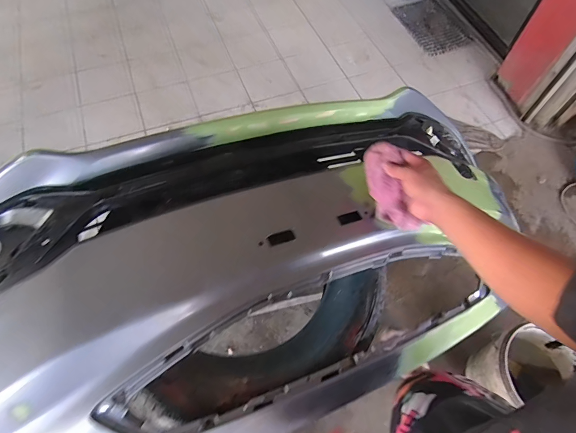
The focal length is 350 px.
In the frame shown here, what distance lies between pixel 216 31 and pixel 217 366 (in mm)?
2443

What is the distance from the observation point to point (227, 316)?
55.3 centimetres

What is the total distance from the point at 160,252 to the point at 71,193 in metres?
0.228

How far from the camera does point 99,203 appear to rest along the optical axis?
61.2cm

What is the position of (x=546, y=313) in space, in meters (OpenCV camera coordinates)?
(0.323, 0.121, 0.438)

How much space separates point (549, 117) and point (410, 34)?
1.053 meters

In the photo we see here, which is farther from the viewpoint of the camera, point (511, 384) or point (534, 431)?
point (511, 384)

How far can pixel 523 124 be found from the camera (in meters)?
2.079

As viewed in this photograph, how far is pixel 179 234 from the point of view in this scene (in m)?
0.583

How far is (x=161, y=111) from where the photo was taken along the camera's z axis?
199.2 cm

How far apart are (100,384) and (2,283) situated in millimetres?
245

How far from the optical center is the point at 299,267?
0.594 meters

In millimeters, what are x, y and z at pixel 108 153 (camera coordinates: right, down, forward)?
(-352, -124, 686)

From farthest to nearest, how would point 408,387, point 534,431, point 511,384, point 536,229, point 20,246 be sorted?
point 536,229 > point 511,384 > point 408,387 > point 20,246 > point 534,431

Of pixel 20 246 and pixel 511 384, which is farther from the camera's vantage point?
pixel 511 384

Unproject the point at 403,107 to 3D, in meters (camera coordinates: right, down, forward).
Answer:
(0.307, -0.290, 0.931)

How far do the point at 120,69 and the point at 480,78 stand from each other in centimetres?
236.4

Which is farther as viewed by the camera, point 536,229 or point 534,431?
point 536,229

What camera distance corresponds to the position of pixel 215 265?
588 mm

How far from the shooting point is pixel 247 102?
82.18 inches

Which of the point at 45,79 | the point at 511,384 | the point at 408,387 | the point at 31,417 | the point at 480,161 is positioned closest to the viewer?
the point at 31,417

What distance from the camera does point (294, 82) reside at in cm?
215.7

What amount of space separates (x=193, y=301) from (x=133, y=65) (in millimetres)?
2260
